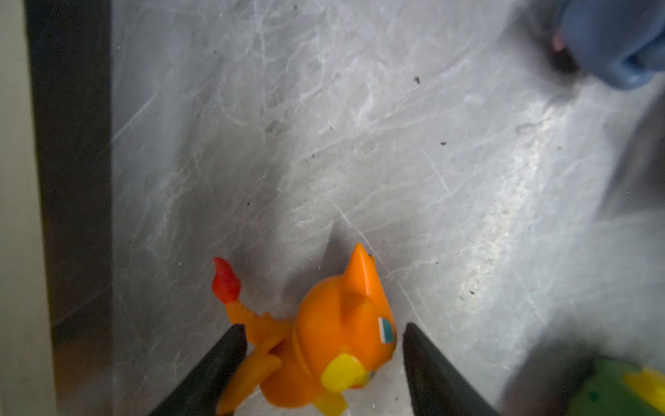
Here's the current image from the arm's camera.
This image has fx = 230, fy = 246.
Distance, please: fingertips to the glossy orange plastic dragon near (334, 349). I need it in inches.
That's about 0.6 in.
